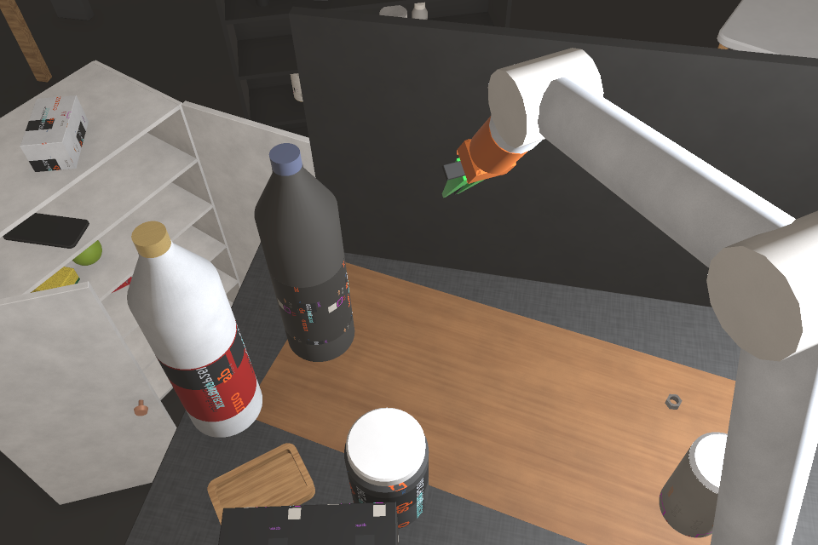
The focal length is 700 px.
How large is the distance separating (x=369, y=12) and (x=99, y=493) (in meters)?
1.454

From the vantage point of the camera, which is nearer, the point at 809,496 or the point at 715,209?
the point at 715,209

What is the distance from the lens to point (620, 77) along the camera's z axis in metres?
0.999

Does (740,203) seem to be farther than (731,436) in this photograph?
No

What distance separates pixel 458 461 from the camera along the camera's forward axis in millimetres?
808

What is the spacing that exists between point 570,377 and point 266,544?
416 mm

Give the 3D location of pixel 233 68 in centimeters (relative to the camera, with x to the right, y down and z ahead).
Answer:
(-46.5, -54.2, 186.9)

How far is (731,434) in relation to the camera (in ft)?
1.546

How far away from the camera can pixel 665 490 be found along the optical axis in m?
0.753

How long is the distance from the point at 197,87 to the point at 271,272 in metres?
2.155

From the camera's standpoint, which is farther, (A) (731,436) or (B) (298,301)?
(B) (298,301)

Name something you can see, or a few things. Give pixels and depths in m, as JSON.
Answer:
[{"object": "bottle", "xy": [192, 333], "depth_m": 0.671}, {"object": "nut", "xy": [671, 404], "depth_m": 0.840}]

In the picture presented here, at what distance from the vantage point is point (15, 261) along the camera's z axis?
4.539ft

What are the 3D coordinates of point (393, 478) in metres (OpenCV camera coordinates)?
(-0.015, 0.194, 0.662)

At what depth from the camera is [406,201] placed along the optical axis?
1.284 metres

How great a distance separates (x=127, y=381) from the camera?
137.7 cm

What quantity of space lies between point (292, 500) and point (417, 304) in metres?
0.307

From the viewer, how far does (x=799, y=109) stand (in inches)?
38.59
